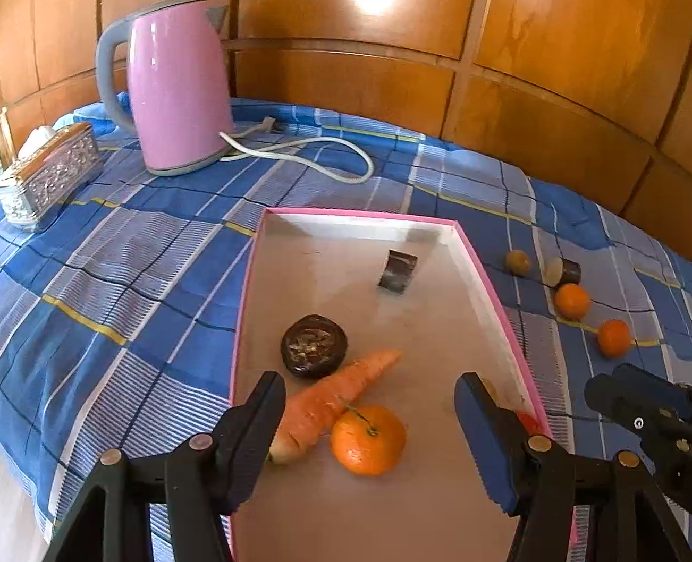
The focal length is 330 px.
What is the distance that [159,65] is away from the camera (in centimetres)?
28.4

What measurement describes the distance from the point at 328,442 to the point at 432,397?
0.076 m

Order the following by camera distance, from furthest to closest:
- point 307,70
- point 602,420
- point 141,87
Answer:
point 307,70 > point 141,87 > point 602,420

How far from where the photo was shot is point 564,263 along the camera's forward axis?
28.5 centimetres

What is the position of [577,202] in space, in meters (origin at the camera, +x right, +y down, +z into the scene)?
(0.372, -0.131, 0.421)

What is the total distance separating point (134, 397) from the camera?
18.3 centimetres

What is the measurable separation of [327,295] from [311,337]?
0.062 metres

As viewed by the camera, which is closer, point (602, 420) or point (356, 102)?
point (602, 420)

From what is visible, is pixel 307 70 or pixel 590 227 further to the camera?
pixel 307 70

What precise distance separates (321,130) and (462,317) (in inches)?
15.54

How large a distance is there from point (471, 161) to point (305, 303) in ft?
1.203

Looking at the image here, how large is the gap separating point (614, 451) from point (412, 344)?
20.2 centimetres

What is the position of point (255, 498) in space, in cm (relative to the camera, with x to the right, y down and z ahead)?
(-5.3, 12.0, 14.8)

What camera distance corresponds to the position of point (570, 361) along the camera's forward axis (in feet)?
0.776

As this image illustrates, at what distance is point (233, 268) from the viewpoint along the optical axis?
276 millimetres

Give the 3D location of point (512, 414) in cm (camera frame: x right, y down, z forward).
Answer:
(4.9, 4.0, 8.2)

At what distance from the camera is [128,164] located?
41.5 centimetres

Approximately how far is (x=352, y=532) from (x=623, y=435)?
0.238 meters

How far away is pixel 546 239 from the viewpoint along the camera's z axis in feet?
1.186

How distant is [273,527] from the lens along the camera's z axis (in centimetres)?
13.8

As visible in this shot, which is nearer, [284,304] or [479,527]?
[479,527]

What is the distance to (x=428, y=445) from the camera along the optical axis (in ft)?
0.592

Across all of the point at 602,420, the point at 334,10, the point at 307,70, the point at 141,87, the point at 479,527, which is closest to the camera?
the point at 479,527
